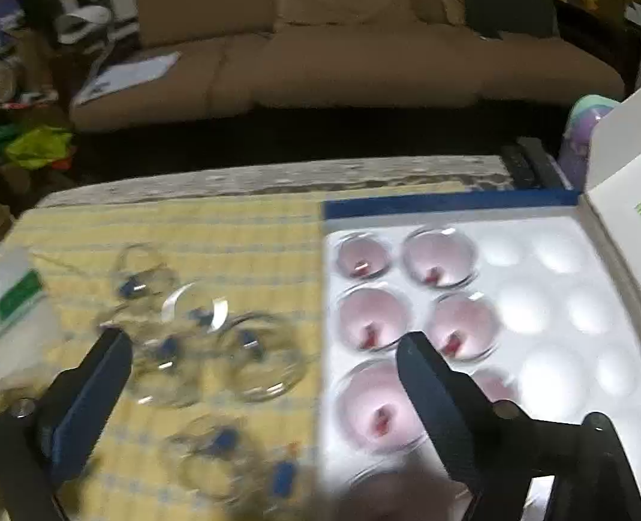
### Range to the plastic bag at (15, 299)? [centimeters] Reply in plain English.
In this image, the depth of the plastic bag at (15, 299) is roughly 37.1 centimeters.

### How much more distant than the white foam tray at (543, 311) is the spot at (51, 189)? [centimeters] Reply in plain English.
The spot at (51, 189) sits deeper in the scene than the white foam tray at (543, 311), by 95.2 centimeters.

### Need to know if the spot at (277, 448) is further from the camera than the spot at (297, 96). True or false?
False

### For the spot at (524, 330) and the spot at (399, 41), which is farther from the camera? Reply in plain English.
Depth comparison of the spot at (524, 330) and the spot at (399, 41): the farther is the spot at (399, 41).

